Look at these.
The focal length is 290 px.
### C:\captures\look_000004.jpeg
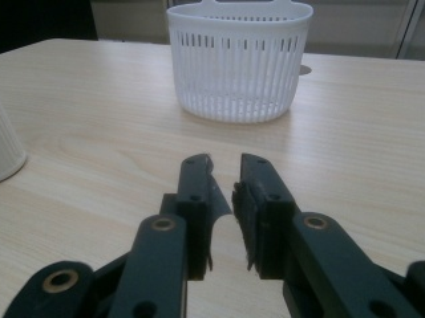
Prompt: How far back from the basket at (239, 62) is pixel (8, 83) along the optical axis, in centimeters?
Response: 14.7 centimeters

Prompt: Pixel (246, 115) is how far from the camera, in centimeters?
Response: 27.8 centimeters

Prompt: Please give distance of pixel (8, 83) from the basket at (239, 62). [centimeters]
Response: 34.6 centimeters

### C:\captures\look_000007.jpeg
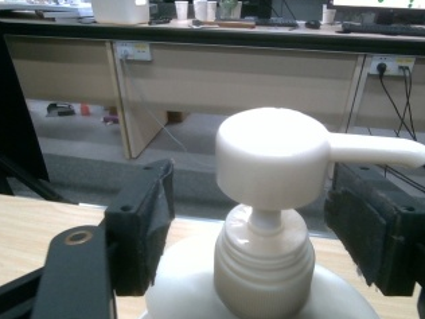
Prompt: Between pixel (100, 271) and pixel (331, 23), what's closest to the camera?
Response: Pixel (100, 271)

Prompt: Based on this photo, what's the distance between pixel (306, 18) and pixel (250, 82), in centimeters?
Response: 59.9 centimeters

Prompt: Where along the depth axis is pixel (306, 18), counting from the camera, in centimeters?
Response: 164.2 centimeters

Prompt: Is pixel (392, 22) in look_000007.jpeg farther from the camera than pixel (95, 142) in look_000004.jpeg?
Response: Yes

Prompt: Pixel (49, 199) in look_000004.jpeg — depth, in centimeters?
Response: 20.4 centimeters

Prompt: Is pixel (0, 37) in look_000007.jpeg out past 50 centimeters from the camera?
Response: Yes

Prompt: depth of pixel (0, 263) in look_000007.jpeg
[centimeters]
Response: 34.9 centimeters

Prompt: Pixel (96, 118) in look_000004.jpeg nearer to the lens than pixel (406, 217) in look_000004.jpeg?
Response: No

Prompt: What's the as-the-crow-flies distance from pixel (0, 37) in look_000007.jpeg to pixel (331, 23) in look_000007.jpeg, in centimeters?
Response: 147.4 centimeters

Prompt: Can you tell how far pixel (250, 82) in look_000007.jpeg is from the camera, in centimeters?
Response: 141.8 centimeters

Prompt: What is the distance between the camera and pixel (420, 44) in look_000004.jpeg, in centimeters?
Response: 134.9 centimeters

